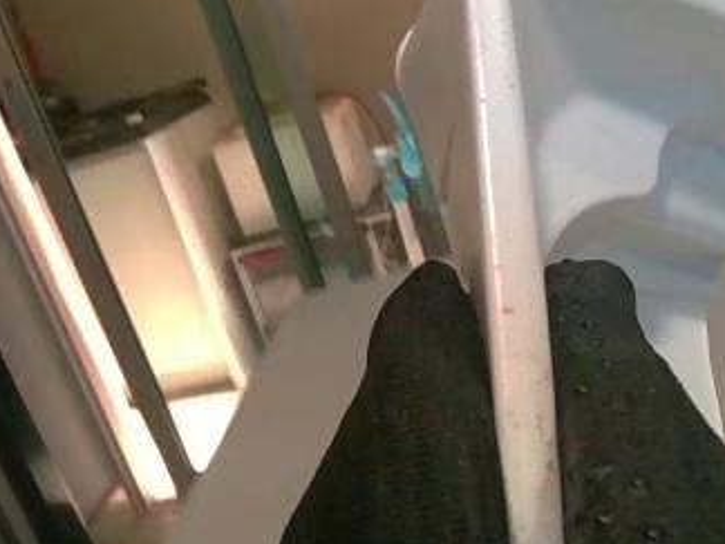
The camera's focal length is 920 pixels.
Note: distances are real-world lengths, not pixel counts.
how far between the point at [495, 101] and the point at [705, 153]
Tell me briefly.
About 4.5 centimetres, straight-line.
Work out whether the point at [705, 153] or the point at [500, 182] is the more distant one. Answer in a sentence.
The point at [705, 153] is the more distant one.
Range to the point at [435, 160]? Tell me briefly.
Approximately 9.3 centimetres.
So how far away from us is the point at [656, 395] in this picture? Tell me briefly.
Somewhere near 6.7 centimetres.
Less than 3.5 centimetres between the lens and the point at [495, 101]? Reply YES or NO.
NO
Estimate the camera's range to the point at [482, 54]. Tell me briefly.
About 8.2 centimetres.
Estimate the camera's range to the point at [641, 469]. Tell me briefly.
Somewhere near 6.1 centimetres.
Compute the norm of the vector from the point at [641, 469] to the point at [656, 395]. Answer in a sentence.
It's about 0.8 centimetres.
